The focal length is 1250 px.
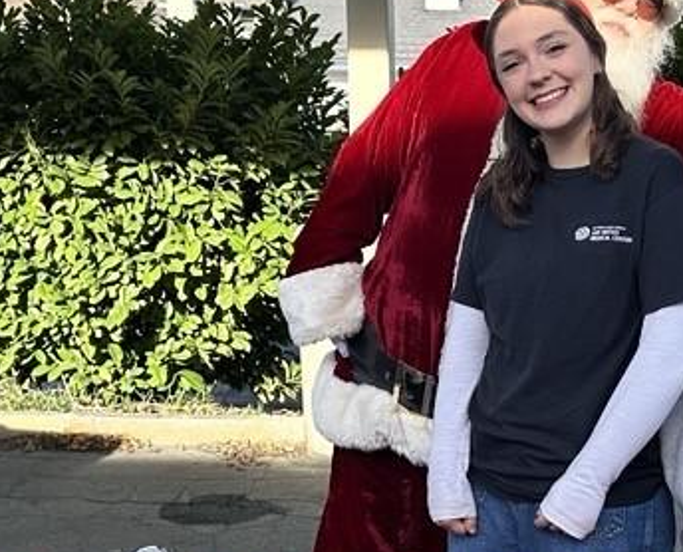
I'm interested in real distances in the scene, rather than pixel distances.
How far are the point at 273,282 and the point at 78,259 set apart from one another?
95cm

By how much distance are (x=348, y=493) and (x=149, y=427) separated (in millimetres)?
3744

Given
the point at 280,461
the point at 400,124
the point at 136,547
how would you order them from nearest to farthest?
the point at 400,124, the point at 136,547, the point at 280,461

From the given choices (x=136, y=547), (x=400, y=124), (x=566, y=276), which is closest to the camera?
(x=566, y=276)

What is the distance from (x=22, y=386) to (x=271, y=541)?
7.28 feet

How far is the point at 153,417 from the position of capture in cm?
628

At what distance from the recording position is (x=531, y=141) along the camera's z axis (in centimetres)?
218

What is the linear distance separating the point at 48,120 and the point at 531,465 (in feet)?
15.0

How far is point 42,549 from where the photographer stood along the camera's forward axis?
4.90 m

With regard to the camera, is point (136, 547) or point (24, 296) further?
point (24, 296)

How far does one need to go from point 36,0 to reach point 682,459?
16.3 feet

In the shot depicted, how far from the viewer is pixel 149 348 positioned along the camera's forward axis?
21.3ft

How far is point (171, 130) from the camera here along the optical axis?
6133 mm

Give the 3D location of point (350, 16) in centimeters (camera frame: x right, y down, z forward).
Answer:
(5, -119, 580)

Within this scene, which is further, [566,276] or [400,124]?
[400,124]

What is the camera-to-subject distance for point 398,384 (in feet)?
8.42

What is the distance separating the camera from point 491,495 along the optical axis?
2.19 metres

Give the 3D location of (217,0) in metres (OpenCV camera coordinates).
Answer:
(-0.61, -1.37, 6.37)

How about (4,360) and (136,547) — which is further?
(4,360)

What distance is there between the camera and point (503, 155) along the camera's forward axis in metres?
2.24

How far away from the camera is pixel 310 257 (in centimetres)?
272

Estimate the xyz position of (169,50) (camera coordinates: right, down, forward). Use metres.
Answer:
(-0.83, -1.10, 6.24)

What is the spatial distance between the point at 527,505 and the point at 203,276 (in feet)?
13.9
